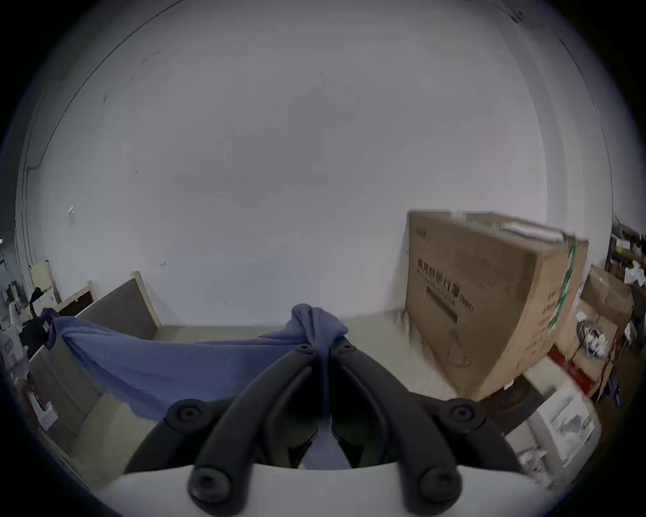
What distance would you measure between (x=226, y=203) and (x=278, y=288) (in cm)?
45.4

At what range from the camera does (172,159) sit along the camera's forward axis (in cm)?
65.3

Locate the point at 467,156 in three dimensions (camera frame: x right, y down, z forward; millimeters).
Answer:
(722, -509, 680)

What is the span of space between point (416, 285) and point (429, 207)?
1.199 feet

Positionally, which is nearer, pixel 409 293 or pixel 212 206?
pixel 212 206

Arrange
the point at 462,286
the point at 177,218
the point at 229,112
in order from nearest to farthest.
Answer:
the point at 462,286, the point at 229,112, the point at 177,218

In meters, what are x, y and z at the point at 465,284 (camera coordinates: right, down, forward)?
(0.408, 0.073, 0.446)

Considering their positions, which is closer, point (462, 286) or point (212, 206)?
point (462, 286)

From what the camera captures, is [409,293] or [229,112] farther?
[409,293]

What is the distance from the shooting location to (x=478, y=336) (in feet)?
1.239

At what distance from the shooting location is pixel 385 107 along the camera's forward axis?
0.623 metres

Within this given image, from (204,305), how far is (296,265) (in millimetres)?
579

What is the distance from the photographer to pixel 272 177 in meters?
0.718

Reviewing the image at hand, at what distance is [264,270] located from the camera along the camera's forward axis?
0.841m

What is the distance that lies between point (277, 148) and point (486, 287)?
853 millimetres

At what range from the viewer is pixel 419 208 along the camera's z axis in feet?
2.540

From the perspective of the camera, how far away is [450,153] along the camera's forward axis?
68.1 cm

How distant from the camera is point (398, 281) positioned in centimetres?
88.6

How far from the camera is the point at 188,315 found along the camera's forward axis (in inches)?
35.84

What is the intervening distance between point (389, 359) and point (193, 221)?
103.4 centimetres

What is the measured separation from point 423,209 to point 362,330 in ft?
2.037

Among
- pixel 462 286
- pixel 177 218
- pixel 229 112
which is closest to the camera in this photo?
pixel 462 286

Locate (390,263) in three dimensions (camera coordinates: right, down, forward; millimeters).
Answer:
(317, 21, 855)
